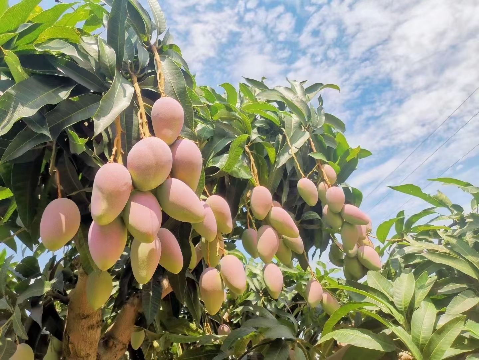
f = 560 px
**Give me the range from the camera to the fruit stem seen at [159, 71]. In m, please. Round it. Just the number.**
1.18

**Depth to the green leaf seen at [361, 339], please. In m, please. Round it. Just the number.**
1.30

**Find the depth of the ripe mango seen at [109, 192]. In m, please. Round it. Just the number.**
0.97

